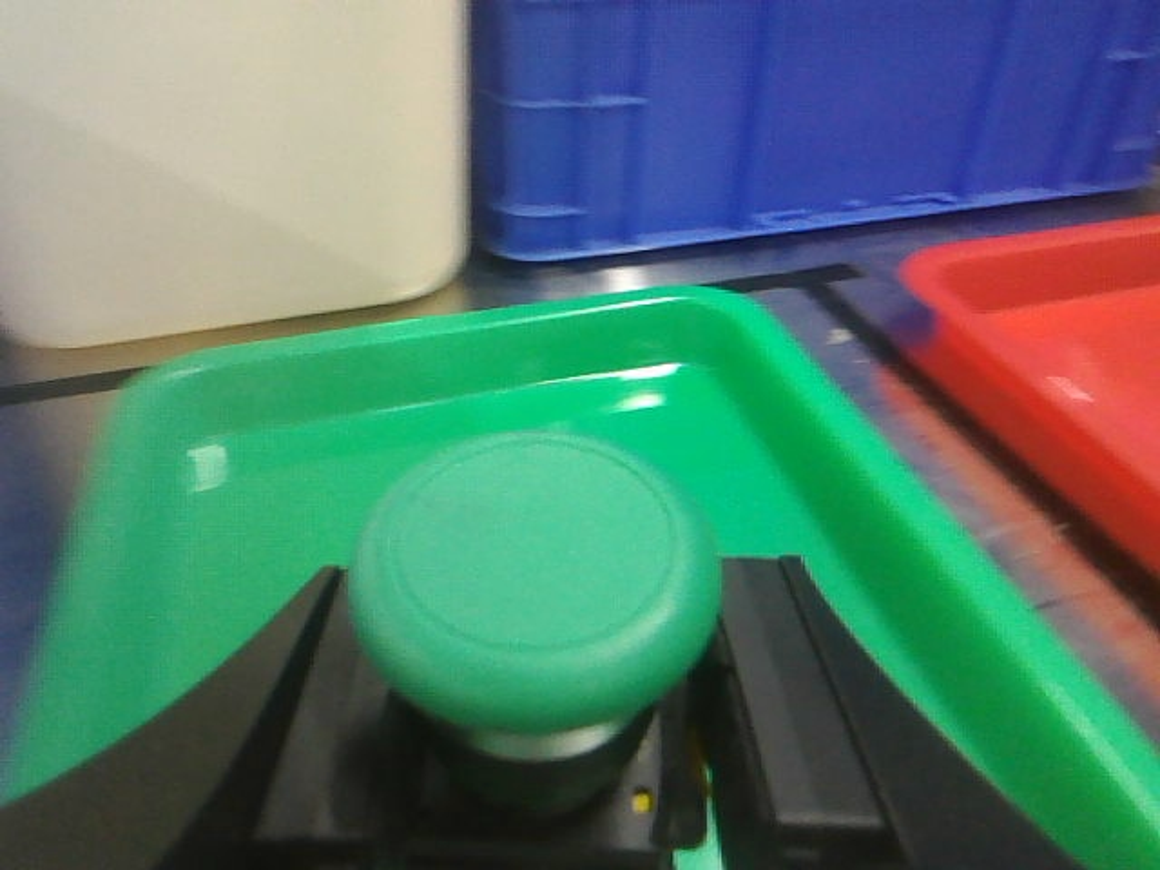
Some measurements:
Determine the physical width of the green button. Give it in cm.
Roughly 3.5 centimeters.
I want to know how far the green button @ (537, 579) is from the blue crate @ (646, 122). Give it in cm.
Roughly 39.8 centimeters.
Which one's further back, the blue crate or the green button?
The blue crate.
